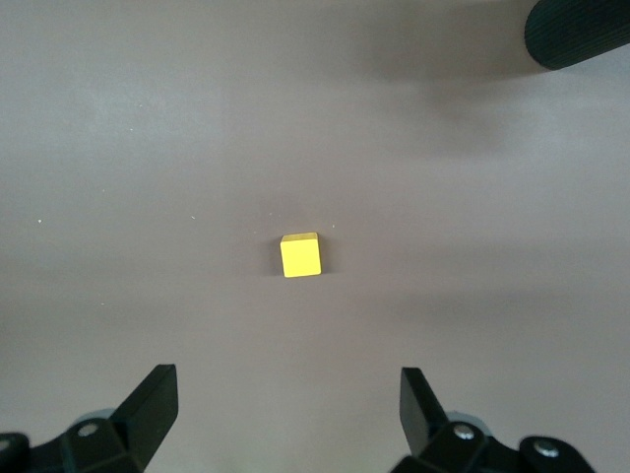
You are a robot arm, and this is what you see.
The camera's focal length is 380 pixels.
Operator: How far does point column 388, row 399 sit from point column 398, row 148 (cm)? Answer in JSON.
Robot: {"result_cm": 38.8}
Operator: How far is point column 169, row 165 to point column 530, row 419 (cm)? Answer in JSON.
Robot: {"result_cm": 68.2}
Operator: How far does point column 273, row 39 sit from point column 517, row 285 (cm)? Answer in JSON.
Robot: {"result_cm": 49.1}
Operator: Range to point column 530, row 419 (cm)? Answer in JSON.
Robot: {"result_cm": 61.1}
